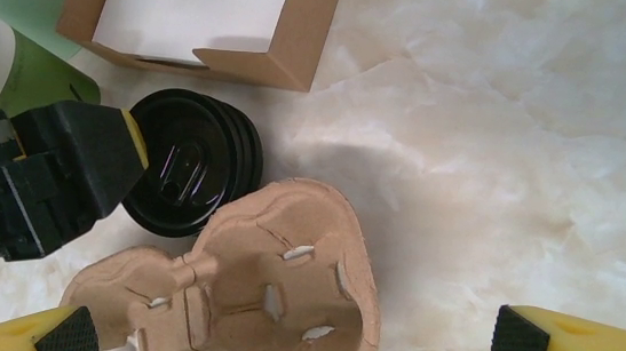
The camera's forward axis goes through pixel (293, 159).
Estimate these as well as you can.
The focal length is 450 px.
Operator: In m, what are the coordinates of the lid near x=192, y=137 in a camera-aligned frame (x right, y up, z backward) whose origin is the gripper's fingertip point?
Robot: (-0.067, 0.049, -0.204)
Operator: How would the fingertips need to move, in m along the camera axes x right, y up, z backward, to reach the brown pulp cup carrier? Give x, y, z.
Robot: (-0.018, -0.058, -0.177)
